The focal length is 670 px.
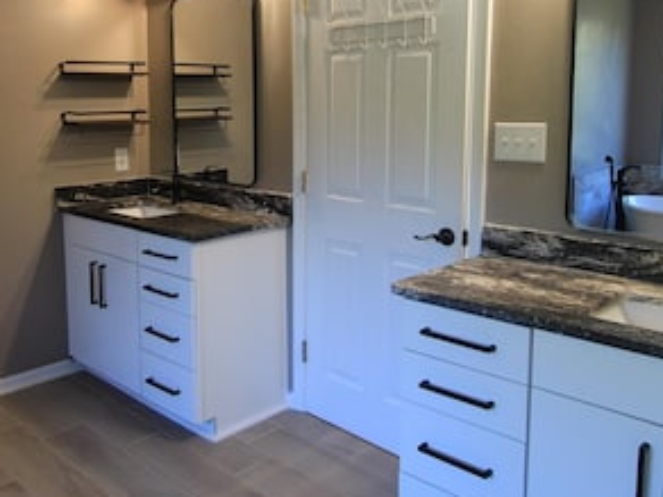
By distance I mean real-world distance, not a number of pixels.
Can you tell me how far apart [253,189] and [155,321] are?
772 mm

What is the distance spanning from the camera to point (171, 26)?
3.39m

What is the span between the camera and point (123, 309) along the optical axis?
120 inches

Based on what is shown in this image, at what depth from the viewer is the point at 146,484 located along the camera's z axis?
101 inches

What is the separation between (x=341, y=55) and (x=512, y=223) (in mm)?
968

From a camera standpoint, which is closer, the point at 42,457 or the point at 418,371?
the point at 418,371

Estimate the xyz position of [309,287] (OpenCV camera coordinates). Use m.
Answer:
(-0.12, 0.17, 3.05)

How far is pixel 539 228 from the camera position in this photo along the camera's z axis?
93.6 inches

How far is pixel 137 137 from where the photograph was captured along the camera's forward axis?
3623 mm

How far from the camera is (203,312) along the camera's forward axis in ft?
9.04

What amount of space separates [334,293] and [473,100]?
1026mm

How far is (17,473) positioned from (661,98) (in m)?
2.62

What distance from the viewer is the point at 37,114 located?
3145mm

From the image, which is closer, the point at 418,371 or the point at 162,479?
the point at 418,371

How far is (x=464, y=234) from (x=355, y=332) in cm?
68

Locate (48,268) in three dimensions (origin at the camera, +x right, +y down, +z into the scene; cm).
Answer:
(-149, 11, 335)

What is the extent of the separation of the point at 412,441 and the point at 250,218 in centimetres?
133

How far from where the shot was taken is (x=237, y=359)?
2949 millimetres

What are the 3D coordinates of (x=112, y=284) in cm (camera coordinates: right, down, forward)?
(-105, 17, 309)

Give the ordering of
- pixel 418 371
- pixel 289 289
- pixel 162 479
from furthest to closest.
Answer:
pixel 289 289, pixel 162 479, pixel 418 371

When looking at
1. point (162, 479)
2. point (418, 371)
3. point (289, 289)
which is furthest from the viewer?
point (289, 289)

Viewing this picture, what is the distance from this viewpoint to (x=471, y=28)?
7.85 ft

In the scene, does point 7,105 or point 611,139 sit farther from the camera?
point 7,105
